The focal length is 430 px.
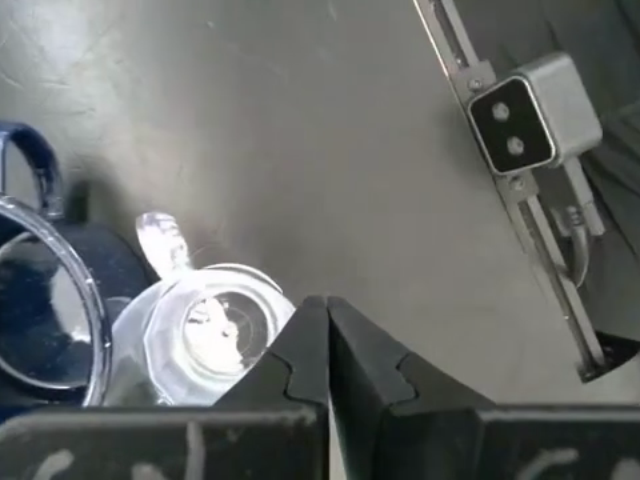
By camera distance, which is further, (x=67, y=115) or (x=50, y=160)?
(x=67, y=115)

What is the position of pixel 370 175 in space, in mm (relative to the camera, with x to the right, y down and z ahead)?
(27, -36, 243)

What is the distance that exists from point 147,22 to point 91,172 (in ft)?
0.284

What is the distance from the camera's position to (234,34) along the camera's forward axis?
23.3cm

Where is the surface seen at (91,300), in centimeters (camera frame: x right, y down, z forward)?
(-7.4, 2.0, 13.4)

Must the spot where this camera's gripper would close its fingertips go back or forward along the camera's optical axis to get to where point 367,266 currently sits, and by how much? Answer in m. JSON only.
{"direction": "forward", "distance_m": 0.132}

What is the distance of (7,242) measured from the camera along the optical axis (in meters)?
0.206

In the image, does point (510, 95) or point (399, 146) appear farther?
point (399, 146)

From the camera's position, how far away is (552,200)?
23.5cm

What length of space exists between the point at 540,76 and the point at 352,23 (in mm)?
102

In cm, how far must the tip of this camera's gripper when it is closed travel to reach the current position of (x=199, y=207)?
14.0

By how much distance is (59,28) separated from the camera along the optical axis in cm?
21.8

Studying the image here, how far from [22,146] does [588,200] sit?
0.263 m

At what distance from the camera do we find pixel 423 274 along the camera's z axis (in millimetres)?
246

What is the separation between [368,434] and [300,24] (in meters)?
0.227

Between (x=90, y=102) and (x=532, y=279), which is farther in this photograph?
(x=532, y=279)

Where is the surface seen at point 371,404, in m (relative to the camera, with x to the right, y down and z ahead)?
(0.008, 0.025, 0.066)

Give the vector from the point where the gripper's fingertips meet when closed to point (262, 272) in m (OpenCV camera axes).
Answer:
(-0.033, -0.003, 0.122)

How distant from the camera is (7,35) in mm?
214

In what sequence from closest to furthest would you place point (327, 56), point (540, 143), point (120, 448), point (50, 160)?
point (120, 448)
point (50, 160)
point (540, 143)
point (327, 56)

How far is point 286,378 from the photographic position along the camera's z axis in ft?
0.211

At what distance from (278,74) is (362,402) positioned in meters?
0.205

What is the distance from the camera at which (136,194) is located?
222 mm

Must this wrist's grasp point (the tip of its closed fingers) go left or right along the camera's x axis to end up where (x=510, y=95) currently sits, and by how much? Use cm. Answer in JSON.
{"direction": "right", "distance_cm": 9.0}

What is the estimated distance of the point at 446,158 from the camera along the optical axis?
0.250m

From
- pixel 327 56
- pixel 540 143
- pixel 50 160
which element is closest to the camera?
pixel 50 160

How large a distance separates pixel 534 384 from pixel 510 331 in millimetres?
34
